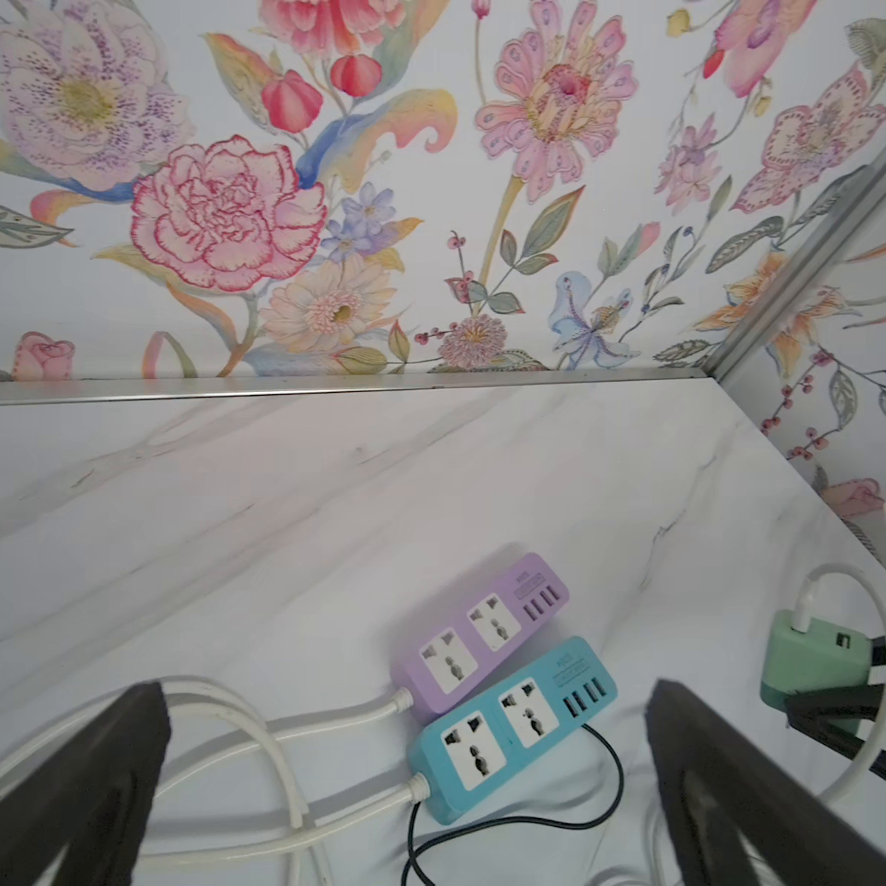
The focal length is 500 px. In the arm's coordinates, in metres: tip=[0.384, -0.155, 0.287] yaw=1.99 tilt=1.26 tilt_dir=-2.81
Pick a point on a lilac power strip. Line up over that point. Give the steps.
Lilac power strip: pixel (486, 625)
Going straight down, the gripper lands at: (285, 874)
Offset right in the picture: about 0.125 m
Offset up in the picture: about 0.137 m
Picture right, in the arm's axes = (cos(yaw), sin(yaw)) = (cos(1.99), sin(1.99)) = (-0.407, 0.913)
Picture up, in the arm's axes = (-sin(yaw), cos(yaw)) = (-0.913, -0.407)
Move = offset right * picture right + offset up * picture up = 0.125 * (-0.407, 0.913) + 0.137 * (-0.913, -0.407) = (-0.176, 0.058) m
Goal = tip + move = (0.384, -0.155) + (-0.176, 0.058) = (0.208, -0.097) m
Distance to move = sqrt((-0.176)^2 + 0.058^2) = 0.185 m
Lined up to begin with (within 0.02 m)? 0.185 >= 0.02, so no
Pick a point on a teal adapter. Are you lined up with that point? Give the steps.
Teal adapter: pixel (501, 730)
Going straight down, the gripper lands at: (285, 874)
Offset right in the picture: about 0.128 m
Offset up in the picture: about 0.070 m
Picture right, in the arm's axes = (cos(yaw), sin(yaw)) = (cos(1.99), sin(1.99)) = (-0.407, 0.913)
Picture up, in the arm's axes = (-sin(yaw), cos(yaw)) = (-0.913, -0.407)
Move = offset right * picture right + offset up * picture up = 0.128 * (-0.407, 0.913) + 0.070 * (-0.913, -0.407) = (-0.116, 0.088) m
Goal = tip + move = (0.384, -0.155) + (-0.116, 0.088) = (0.268, -0.067) m
Distance to move = sqrt((-0.116)^2 + 0.088^2) = 0.146 m
Lined up (within 0.02 m)? 0.146 >= 0.02, so no
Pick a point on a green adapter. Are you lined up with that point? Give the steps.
Green adapter: pixel (816, 659)
Going straight down, the gripper lands at: (285, 874)
Offset right in the picture: about 0.230 m
Offset up in the picture: about 0.066 m
Picture right, in the arm's axes = (cos(yaw), sin(yaw)) = (cos(1.99), sin(1.99)) = (-0.407, 0.913)
Picture up, in the arm's axes = (-sin(yaw), cos(yaw)) = (-0.913, -0.407)
Move = offset right * picture right + offset up * picture up = 0.230 * (-0.407, 0.913) + 0.066 * (-0.913, -0.407) = (-0.154, 0.183) m
Goal = tip + move = (0.384, -0.155) + (-0.154, 0.183) = (0.230, 0.028) m
Distance to move = sqrt((-0.154)^2 + 0.183^2) = 0.239 m
Lined up (within 0.02 m)? 0.239 >= 0.02, so no
